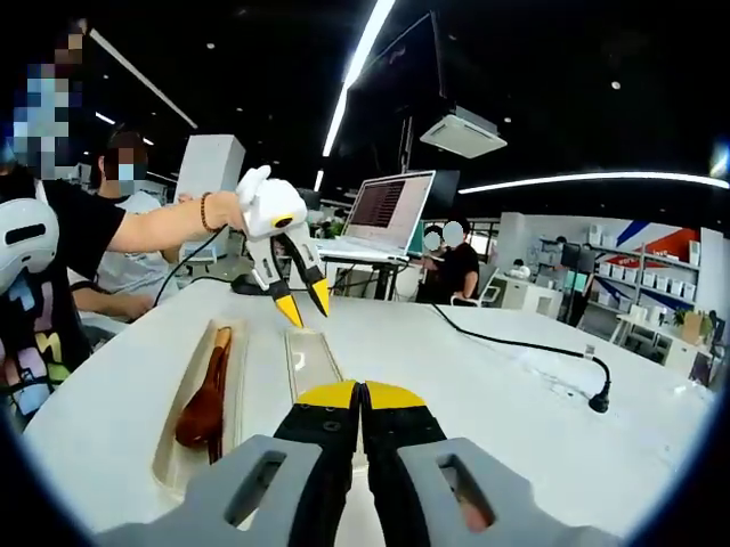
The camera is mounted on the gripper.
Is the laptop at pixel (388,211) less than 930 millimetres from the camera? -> yes
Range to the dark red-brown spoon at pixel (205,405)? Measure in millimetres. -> 129 millimetres
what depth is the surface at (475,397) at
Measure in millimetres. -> 227 millimetres
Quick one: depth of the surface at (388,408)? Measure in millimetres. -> 81 millimetres
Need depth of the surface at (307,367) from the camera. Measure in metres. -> 0.251 metres
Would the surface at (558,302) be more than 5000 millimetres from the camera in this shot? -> no
